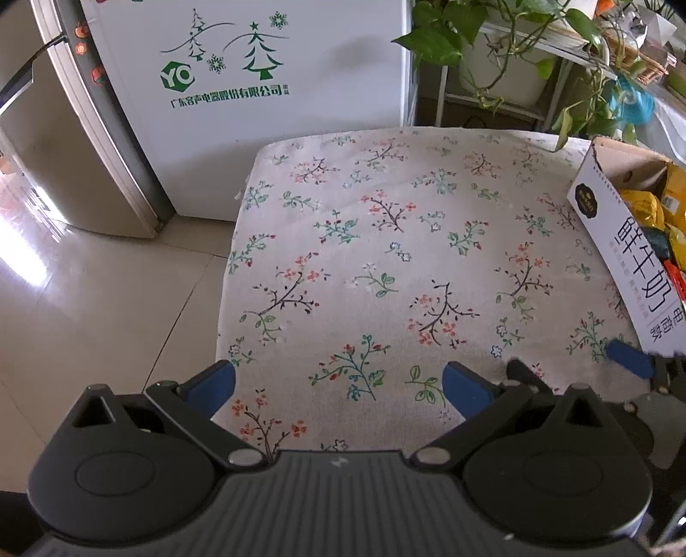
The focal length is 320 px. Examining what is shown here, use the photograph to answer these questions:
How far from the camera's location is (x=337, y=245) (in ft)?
0.89

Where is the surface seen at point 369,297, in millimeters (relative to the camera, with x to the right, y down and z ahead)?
(23, 8, 239)

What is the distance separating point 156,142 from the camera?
0.50 m

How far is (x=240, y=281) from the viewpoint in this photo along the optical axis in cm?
25.8

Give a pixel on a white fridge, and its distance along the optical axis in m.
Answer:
[257,85], 0.370 m

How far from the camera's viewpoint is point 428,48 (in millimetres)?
248

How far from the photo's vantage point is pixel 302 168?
344 mm

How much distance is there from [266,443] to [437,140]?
15.02 inches

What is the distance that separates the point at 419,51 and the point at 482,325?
0.27 metres

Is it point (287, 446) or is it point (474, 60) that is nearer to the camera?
point (287, 446)

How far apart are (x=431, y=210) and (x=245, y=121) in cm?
32.6

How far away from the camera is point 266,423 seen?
0.19m

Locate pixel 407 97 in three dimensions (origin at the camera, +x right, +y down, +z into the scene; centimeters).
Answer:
(9.2, -25.7, 37.2)

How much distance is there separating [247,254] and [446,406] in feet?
0.67

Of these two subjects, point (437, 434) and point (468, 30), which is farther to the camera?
point (468, 30)

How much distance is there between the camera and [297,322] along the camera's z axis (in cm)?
23.2

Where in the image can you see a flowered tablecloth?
(386, 257)

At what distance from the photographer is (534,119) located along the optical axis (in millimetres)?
535
